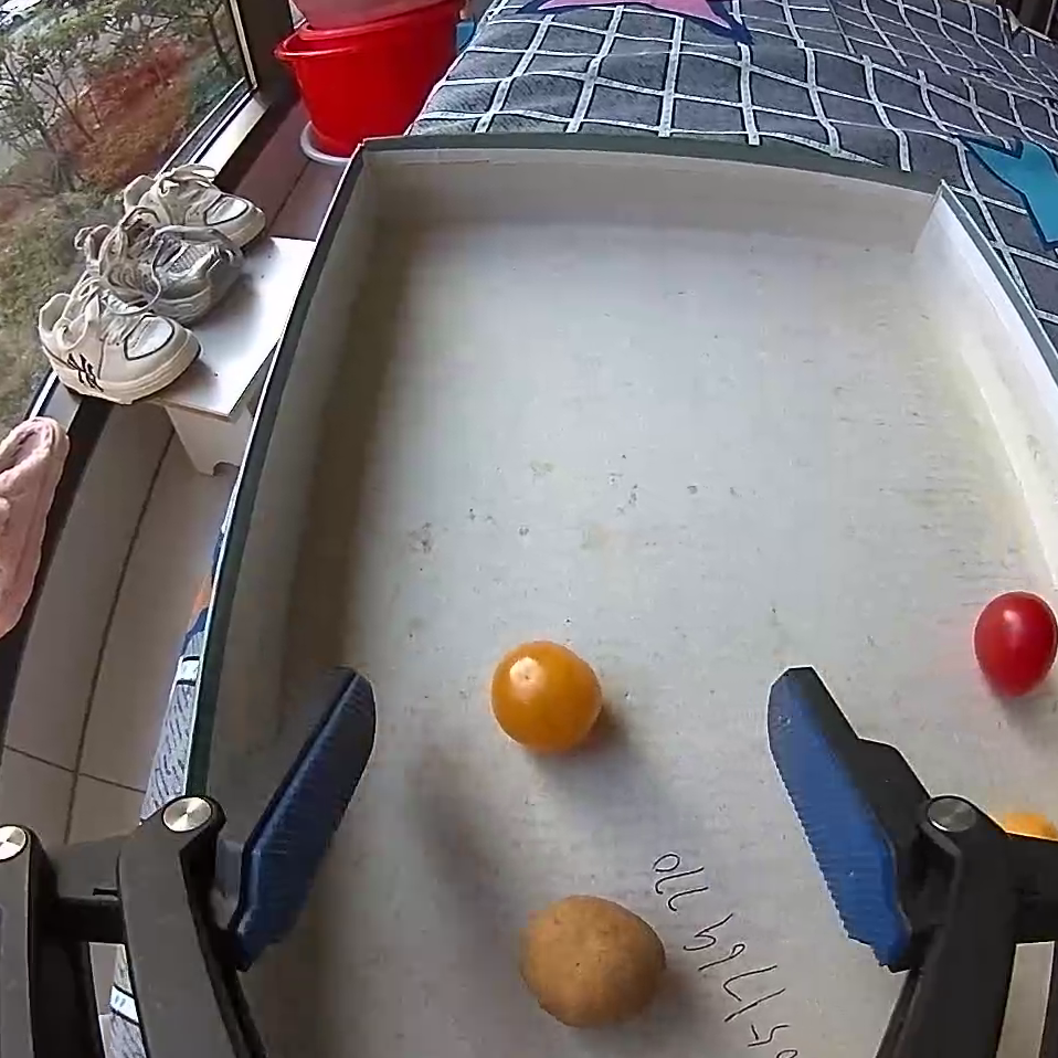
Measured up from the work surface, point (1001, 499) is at 0 centimetres.
